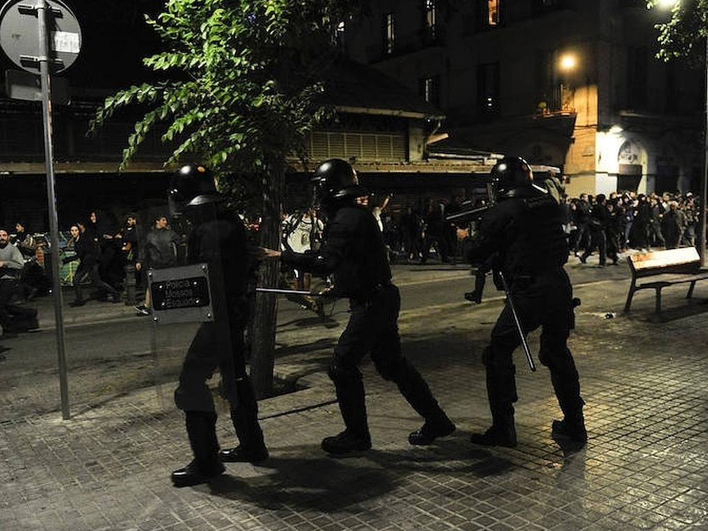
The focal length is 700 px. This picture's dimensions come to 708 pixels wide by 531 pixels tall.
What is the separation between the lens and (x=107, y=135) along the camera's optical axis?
17.6 meters

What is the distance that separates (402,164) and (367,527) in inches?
726

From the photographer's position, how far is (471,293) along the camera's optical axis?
5478mm

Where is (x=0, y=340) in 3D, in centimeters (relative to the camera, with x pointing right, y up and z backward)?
(-526, -111, -1006)

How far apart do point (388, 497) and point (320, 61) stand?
4027mm

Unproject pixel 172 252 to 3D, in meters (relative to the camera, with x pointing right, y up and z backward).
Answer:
(-1.10, 0.08, -4.16)

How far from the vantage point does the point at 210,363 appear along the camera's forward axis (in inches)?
164

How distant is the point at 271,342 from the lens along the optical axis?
6.22 m

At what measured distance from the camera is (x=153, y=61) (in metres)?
5.62

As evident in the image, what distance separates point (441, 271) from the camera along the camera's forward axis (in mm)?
18867

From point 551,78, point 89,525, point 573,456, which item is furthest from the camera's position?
point 551,78

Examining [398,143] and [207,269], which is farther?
[398,143]

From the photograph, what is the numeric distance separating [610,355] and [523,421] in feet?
9.12

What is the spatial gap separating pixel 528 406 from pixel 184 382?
3.01m

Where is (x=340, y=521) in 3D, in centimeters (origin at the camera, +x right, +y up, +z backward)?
(-7, -137, -369)

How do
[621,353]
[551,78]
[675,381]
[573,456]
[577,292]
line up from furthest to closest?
[551,78], [577,292], [621,353], [675,381], [573,456]

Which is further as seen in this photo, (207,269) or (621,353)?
(621,353)

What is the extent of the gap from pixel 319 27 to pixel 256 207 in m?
1.68

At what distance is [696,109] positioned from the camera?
3264cm

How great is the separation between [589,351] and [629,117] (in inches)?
956

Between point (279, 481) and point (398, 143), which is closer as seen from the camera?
point (279, 481)

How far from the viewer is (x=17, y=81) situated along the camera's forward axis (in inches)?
210

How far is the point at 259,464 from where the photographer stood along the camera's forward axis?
14.9 ft
